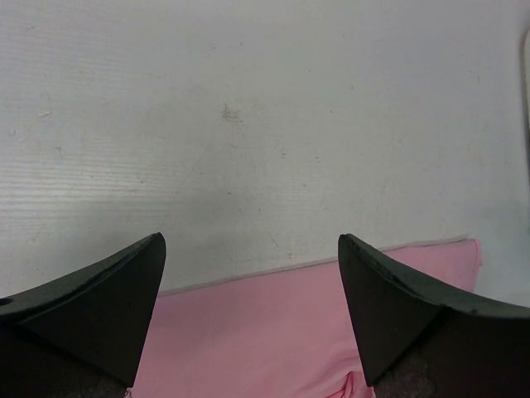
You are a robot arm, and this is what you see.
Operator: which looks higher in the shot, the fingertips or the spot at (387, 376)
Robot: the fingertips
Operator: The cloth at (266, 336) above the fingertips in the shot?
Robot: no
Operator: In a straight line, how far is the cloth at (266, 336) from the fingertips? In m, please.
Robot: 0.166
